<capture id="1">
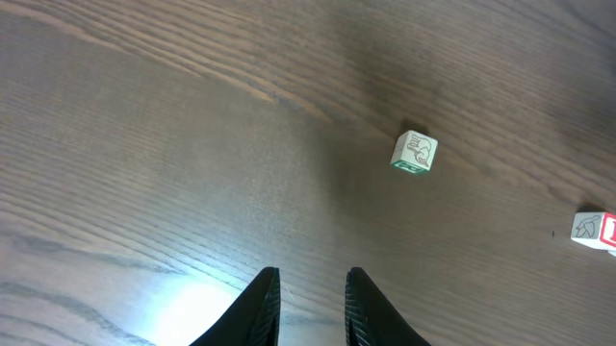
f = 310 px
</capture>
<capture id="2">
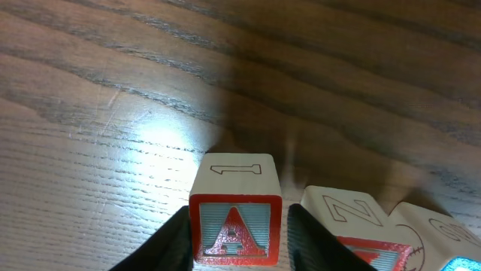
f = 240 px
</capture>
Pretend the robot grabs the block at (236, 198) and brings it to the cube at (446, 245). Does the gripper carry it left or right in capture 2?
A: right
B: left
A
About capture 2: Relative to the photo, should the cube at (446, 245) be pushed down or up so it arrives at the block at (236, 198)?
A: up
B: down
A
